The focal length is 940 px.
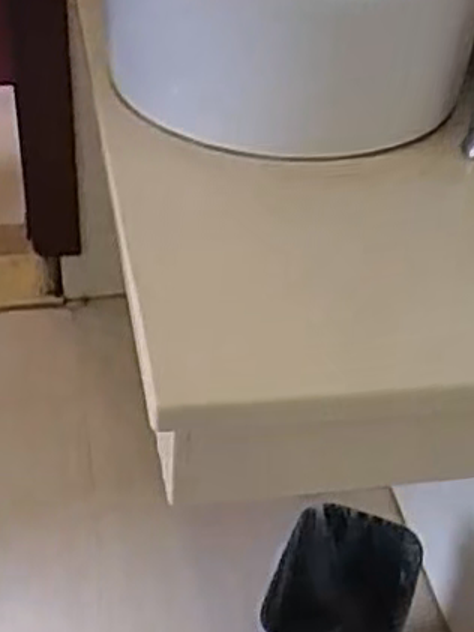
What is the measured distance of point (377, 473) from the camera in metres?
0.81

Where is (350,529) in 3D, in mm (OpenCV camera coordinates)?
(148, 278, 1202)

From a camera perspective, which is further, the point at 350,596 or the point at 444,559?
the point at 444,559

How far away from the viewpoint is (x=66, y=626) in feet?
4.37

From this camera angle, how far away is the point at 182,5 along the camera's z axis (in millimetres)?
1076

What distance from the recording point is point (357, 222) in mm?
1015

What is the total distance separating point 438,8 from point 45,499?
0.95 metres

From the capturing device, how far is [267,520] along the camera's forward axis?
143.8 centimetres

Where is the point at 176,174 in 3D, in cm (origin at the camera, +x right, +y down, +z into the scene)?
(-6.6, -14.7, 103.7)

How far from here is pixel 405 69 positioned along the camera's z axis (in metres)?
1.20

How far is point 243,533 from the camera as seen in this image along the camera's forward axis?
1445 mm

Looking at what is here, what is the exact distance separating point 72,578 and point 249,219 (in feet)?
2.24

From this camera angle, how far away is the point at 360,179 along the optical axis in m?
1.03

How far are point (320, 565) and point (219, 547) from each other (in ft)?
0.87

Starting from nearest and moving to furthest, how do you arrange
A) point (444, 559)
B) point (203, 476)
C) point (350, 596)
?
point (203, 476), point (350, 596), point (444, 559)

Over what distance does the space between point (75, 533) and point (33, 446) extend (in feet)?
0.69

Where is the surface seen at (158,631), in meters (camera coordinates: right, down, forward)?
(-0.114, 0.458, 1.312)

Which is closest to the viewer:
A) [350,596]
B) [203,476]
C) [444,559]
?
[203,476]

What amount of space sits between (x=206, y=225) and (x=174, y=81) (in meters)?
0.29

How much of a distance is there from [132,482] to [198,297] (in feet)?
1.99

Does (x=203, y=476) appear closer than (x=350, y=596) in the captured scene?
Yes

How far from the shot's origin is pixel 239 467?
80.0cm
